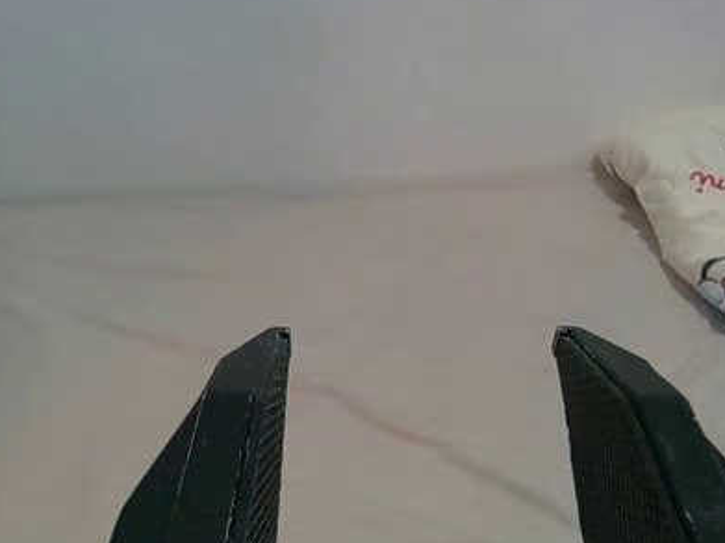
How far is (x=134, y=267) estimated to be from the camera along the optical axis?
0.888m

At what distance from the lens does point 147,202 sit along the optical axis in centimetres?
102.1

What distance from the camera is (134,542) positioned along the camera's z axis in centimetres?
7.0

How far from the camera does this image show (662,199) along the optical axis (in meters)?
0.876

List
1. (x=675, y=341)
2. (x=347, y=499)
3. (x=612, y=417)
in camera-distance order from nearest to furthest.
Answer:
1. (x=612, y=417)
2. (x=347, y=499)
3. (x=675, y=341)

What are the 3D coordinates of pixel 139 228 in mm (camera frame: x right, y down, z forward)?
(-288, -55, 961)

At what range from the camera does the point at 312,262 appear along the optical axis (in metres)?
0.887

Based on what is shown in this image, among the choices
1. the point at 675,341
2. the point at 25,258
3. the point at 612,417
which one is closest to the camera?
the point at 612,417

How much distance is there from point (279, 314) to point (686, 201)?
1.566 feet

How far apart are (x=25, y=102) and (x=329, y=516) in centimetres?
69.5

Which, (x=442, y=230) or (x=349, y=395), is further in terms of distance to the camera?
(x=442, y=230)

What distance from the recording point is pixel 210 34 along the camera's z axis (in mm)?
935

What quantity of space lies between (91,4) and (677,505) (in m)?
0.971

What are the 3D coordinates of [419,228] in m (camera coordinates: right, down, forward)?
(0.072, -0.054, 0.948)

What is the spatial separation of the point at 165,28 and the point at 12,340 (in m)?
0.420

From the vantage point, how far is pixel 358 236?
93.7cm

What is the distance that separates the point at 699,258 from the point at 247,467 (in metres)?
0.799

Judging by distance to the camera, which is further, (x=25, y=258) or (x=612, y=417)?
(x=25, y=258)

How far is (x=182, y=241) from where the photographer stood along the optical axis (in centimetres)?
93.2

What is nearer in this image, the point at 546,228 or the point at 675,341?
the point at 675,341

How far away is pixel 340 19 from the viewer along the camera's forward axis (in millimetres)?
939

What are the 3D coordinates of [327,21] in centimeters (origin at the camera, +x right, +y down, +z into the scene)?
(-4.5, -31.6, 93.9)

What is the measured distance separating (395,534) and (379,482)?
51mm
